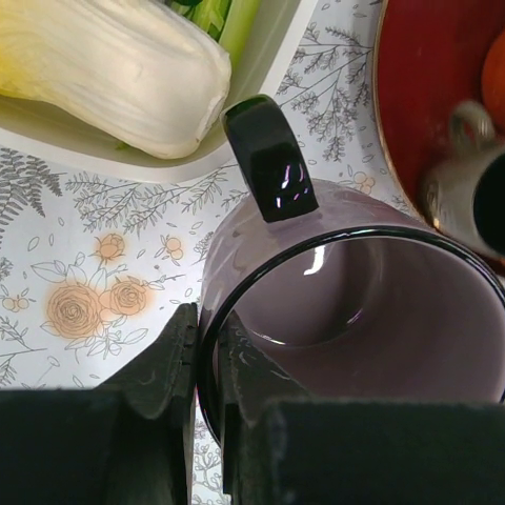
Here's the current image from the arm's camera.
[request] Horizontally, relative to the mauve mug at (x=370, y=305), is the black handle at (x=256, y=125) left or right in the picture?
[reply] Left.
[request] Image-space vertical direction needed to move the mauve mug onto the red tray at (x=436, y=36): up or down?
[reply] Up.
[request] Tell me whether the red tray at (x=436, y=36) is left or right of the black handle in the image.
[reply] Right.
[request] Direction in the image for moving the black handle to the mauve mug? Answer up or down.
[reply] Down.
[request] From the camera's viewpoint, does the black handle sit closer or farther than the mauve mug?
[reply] Closer.
